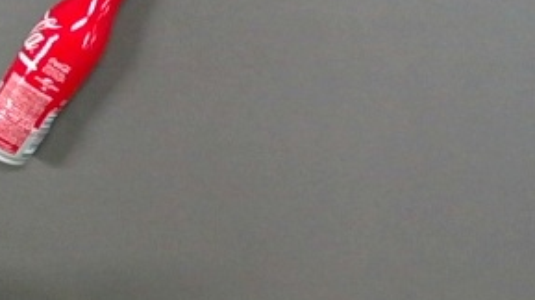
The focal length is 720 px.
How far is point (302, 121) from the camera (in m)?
0.592
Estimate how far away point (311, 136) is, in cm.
59.3
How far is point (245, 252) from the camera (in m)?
0.607
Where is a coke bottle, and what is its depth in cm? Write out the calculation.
Position in the image: (52, 60)
Opposite edges: (30, 34), (88, 75)
Size in pixels = √((88 − 30)² + (75 − 34)²) = 71 px
Real size ≈ 5.1 cm
Depth = focal length × real size ÷ size in pixels = 720 × 5.1 ÷ 71 = 51.7 cm
